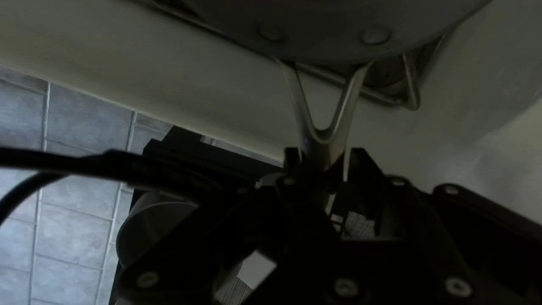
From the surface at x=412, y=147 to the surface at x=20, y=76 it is 49.7 inches.
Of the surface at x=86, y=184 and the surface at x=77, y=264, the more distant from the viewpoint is the surface at x=77, y=264.
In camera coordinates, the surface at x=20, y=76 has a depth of 41.1 inches.
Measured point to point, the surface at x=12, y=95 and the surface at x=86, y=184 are 15.6 inches apart.
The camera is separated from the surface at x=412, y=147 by 10.5 inches.
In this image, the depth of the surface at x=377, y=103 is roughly 10.0 inches.
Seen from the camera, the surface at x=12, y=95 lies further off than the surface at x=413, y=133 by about 31.9 inches.
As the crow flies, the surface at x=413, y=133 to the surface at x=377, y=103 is 1.7 inches.
